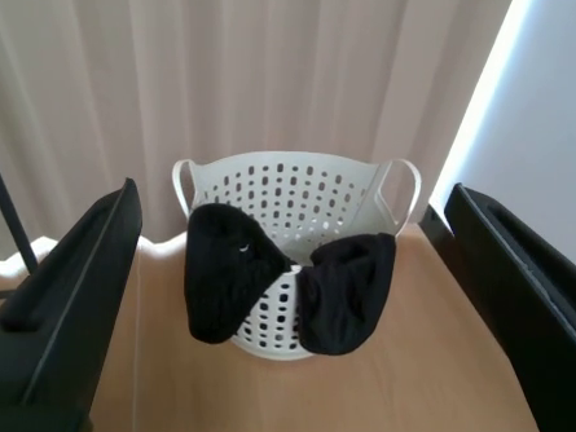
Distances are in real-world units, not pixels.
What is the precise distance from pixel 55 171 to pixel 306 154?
0.564m

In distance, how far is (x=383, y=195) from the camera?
928 mm

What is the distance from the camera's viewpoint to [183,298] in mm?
1018

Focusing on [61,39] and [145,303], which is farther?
[145,303]

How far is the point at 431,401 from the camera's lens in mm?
886

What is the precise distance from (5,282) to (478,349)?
115.9 cm

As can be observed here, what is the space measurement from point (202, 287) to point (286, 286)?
146 mm

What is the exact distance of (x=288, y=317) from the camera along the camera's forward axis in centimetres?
76.3

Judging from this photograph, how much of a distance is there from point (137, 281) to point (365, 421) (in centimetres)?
62.3

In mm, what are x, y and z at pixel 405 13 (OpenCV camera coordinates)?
(236, -407, 854)

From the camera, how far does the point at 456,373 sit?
945 mm

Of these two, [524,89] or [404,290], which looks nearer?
[524,89]

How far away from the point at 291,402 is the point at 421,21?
82.5 centimetres

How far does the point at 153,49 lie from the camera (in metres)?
0.784

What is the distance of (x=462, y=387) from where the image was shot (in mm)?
919

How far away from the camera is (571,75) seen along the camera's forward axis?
31.34 inches

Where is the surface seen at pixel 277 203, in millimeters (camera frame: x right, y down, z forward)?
(-25, -29, 1032)

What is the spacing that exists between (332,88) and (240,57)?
22.1cm

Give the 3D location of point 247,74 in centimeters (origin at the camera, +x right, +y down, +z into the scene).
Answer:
(-8.2, -29.0, 85.7)

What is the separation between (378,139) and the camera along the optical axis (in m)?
1.049

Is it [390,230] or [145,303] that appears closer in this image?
[390,230]
